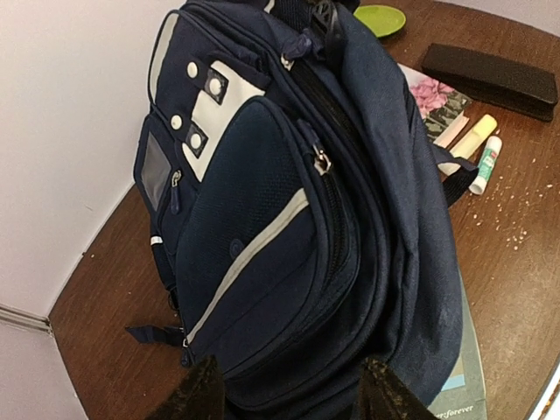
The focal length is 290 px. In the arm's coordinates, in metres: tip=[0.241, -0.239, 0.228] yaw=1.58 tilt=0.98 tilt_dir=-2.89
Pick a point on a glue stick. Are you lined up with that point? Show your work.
Glue stick: pixel (493, 148)
Where the gripper would land if it went straight down: (361, 368)
Error right in the picture ~ 0.200 m
Error up in the picture ~ 0.226 m
Picture right, in the arm's axes = (cos(yaw), sin(yaw)) = (cos(1.58), sin(1.58)) = (-0.009, 1.000)
Picture up, in the arm's axes = (-sin(yaw), cos(yaw)) = (-1.000, -0.009)
Move = error right * picture right + error up * picture up = 0.200 * (-0.009, 1.000) + 0.226 * (-1.000, -0.009) = (-0.228, 0.198) m
New position = tip + move = (0.241, -0.239) + (-0.228, 0.198) = (0.013, -0.041) m
Distance to move = sqrt((-0.228)**2 + 0.198**2) = 0.302 m
Lined up (within 0.02 m)? 0.302 >= 0.02, so no
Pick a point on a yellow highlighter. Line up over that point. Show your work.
Yellow highlighter: pixel (486, 124)
Where the gripper would land if it went straight down: (361, 368)
Error right in the picture ~ 0.209 m
Error up in the picture ~ 0.267 m
Picture right, in the arm's axes = (cos(yaw), sin(yaw)) = (cos(1.58), sin(1.58)) = (-0.009, 1.000)
Picture up, in the arm's axes = (-sin(yaw), cos(yaw)) = (-1.000, -0.009)
Move = error right * picture right + error up * picture up = 0.209 * (-0.009, 1.000) + 0.267 * (-1.000, -0.009) = (-0.269, 0.207) m
New position = tip + move = (0.241, -0.239) + (-0.269, 0.207) = (-0.028, -0.032) m
Distance to move = sqrt((-0.269)**2 + 0.207**2) = 0.339 m
Lined up before the move (within 0.02 m)? 0.339 >= 0.02, so no
